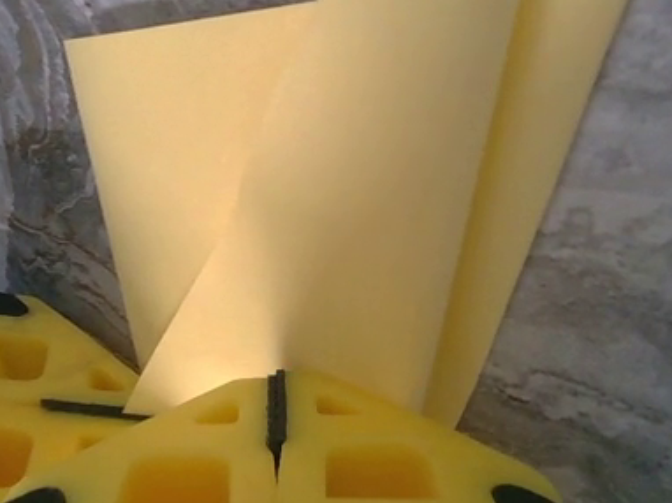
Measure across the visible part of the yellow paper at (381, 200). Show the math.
Physical size ≈ 2.8 cm
Opposite edges: (256, 142), (461, 238)
Size in the image = √((461 - 256)² + (238 - 142)²) = 226 px
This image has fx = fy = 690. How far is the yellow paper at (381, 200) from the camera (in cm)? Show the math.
Distance from the camera = focal length · physical size / size in the image = 690 · 2.8 / 226 = 8.5 cm
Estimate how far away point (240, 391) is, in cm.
8.5
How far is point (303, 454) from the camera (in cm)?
6.9
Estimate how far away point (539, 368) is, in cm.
7.6
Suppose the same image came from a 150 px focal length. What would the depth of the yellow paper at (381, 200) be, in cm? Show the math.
Distance from the camera = focal length · physical size / size in the image = 150 · 2.8 / 226 = 1.9 cm
